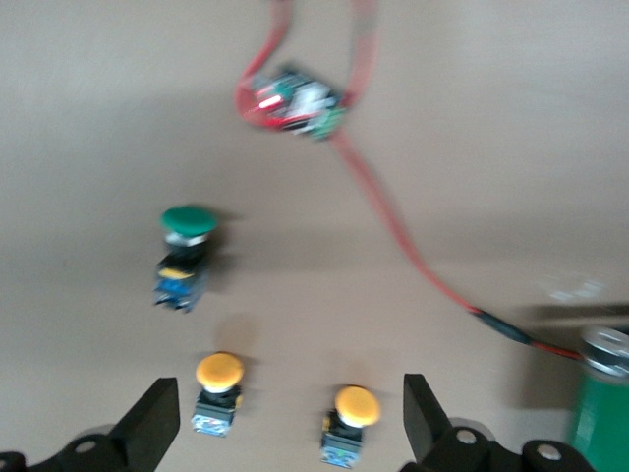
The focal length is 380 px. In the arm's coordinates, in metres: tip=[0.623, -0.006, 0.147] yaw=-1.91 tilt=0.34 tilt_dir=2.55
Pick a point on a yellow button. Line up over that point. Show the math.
Yellow button: pixel (357, 403)
Where the gripper would land: (320, 239)
Error right in the picture ≈ 0.032 m
Error up in the picture ≈ -0.153 m
Picture right, in the arm's axes = (cos(yaw), sin(yaw)) = (cos(-1.91), sin(-1.91)) = (-0.333, -0.943)
Picture up, in the arm's axes = (-sin(yaw), cos(yaw)) = (0.943, -0.333)
Move = error right × picture right + error up × picture up = 0.032 × (-0.333, -0.943) + (-0.153) × (0.943, -0.333) = (-0.155, 0.021) m
Goal = tip + move = (0.623, -0.006) + (-0.155, 0.021) = (0.468, 0.015) m
Length of the move = √((-0.155)² + 0.021²) = 0.156 m
Lined up before the move (within 0.02 m)? 0.156 ≥ 0.02, so no
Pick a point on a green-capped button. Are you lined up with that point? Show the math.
Green-capped button: pixel (189, 220)
Where the gripper would land: (320, 239)
Error right in the picture ≈ -0.096 m
Error up in the picture ≈ 0.023 m
Picture right, in the arm's axes = (cos(yaw), sin(yaw)) = (cos(-1.91), sin(-1.91)) = (-0.333, -0.943)
Picture up, in the arm's axes = (-sin(yaw), cos(yaw)) = (0.943, -0.333)
Move = error right × picture right + error up × picture up = -0.096 × (-0.333, -0.943) + 0.023 × (0.943, -0.333) = (0.054, 0.083) m
Goal = tip + move = (0.623, -0.006) + (0.054, 0.083) = (0.677, 0.077) m
Length of the move = √(0.054² + 0.083²) = 0.099 m
Lined up (within 0.02 m)? 0.099 ≥ 0.02, so no
